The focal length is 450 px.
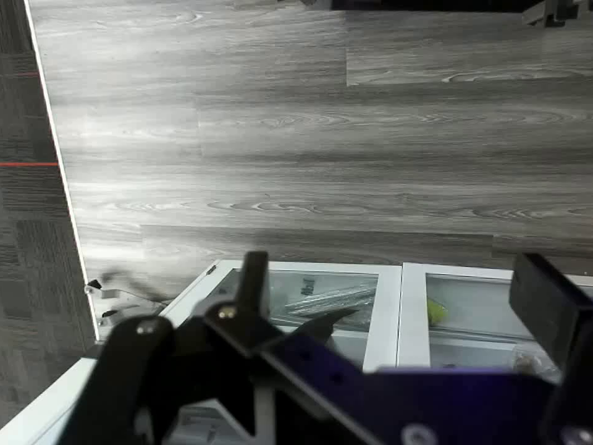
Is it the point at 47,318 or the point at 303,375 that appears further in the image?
the point at 47,318

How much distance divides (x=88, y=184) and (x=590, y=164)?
1.678 m

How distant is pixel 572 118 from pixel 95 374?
1.453 meters

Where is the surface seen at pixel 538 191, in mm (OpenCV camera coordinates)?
(722, -91, 1337)

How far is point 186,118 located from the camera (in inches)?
60.35

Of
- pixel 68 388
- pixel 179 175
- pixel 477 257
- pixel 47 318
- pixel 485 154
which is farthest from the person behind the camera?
pixel 47 318

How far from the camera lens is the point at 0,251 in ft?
6.299

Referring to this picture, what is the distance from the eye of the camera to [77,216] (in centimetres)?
177.3

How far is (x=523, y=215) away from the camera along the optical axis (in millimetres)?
1369

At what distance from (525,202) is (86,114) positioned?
1492 millimetres

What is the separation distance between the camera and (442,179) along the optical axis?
1.393 m

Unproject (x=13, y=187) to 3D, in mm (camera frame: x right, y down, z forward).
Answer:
(-1104, -136, 1798)

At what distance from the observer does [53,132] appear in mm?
1674

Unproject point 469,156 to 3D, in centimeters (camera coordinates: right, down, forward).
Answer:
(52.1, -20.0, 135.2)

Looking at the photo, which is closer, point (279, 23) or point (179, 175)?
point (279, 23)

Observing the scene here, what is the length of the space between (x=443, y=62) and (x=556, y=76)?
0.305 m

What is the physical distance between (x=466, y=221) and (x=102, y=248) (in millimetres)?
1354

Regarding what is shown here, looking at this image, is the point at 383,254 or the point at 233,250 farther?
the point at 233,250

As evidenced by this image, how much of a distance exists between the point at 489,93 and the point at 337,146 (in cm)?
46.6

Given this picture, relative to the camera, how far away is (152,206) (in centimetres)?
167.8

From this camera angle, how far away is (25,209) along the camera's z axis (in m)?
1.818

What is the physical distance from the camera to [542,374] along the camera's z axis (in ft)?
3.289

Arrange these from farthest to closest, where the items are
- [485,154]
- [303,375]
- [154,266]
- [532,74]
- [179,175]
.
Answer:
[154,266] > [179,175] > [485,154] > [532,74] > [303,375]
